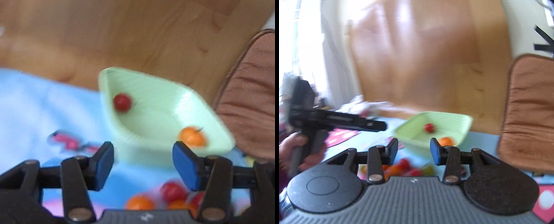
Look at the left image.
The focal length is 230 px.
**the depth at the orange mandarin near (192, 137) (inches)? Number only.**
11.8

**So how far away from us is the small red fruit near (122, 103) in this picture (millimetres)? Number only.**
332

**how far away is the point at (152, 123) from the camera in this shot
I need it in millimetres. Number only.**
353

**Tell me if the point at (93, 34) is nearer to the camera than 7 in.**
No

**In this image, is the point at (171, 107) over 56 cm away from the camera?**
No

